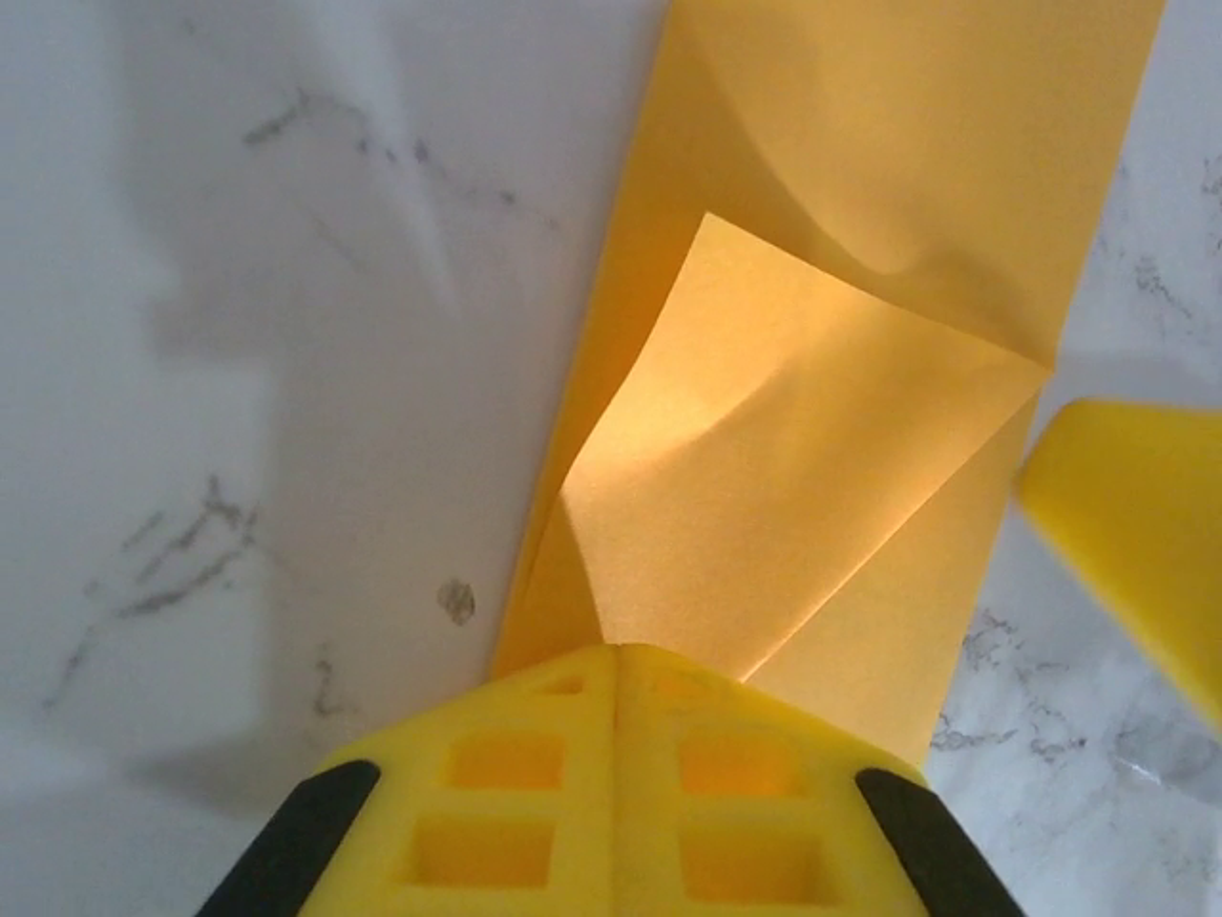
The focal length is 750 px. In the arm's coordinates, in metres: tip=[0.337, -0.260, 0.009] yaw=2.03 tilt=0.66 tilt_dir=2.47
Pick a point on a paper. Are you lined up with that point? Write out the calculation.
Paper: at (913, 151)
Spot straight below the gripper: (616, 688)
Offset right in the image ≈ 0.048 m
Offset up in the image ≈ 0.067 m
Image right, in the arm's axes = (cos(yaw), sin(yaw)) = (cos(2.03), sin(2.03)) = (-0.443, 0.896)
Image up, in the arm's axes = (-sin(yaw), cos(yaw)) = (-0.896, -0.443)
Move = offset right × image right + offset up × image up = 0.048 × (-0.443, 0.896) + 0.067 × (-0.896, -0.443) = (-0.081, 0.013) m
New position = tip + move = (0.337, -0.260) + (-0.081, 0.013) = (0.256, -0.247) m
Length of the move = √((-0.081)² + 0.013²) = 0.082 m
Lined up (within 0.02 m)? 0.082 ≥ 0.02, so no
